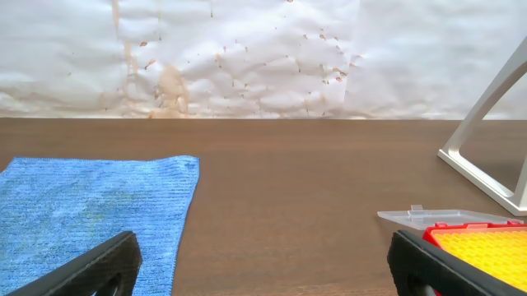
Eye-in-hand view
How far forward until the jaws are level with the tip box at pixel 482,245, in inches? Roughly 4.8 in ahead of the tips.
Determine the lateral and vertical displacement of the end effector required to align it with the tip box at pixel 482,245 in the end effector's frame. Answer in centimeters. Shift 20.1 cm right and 11.6 cm down.
